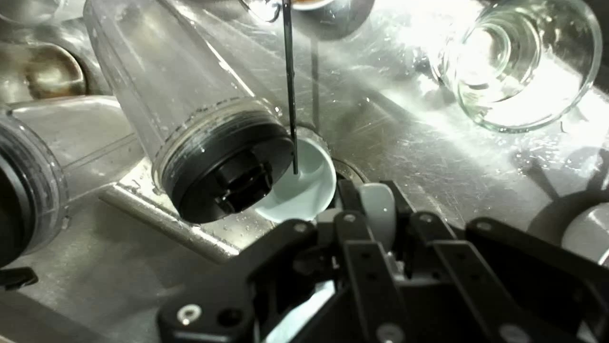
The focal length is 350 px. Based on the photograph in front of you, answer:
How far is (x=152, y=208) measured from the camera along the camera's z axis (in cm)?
40.5

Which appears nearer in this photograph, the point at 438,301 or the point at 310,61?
the point at 438,301

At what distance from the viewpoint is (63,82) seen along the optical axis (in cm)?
36.4

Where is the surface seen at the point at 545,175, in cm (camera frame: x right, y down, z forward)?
(25.0, 0.2, 36.5)

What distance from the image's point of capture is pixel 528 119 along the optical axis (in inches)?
9.50

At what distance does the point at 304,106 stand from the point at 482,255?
10.88 inches

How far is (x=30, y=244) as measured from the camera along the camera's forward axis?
8.39 inches

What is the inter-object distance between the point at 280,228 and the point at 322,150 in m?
0.189

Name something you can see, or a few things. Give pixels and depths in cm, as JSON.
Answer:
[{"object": "pale handle", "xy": [379, 209], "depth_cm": 14.5}]

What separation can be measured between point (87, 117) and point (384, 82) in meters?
0.269

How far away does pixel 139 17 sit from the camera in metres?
0.275

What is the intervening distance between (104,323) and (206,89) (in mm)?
214

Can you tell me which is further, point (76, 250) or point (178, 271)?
point (178, 271)

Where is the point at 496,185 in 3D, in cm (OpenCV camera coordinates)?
(20.3, 1.3, 37.5)

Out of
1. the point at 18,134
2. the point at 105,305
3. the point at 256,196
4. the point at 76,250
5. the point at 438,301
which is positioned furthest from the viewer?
the point at 76,250

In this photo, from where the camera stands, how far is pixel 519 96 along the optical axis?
266 mm

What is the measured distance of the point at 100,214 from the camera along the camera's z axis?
37.9 cm

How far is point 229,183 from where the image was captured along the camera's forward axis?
21.8 centimetres
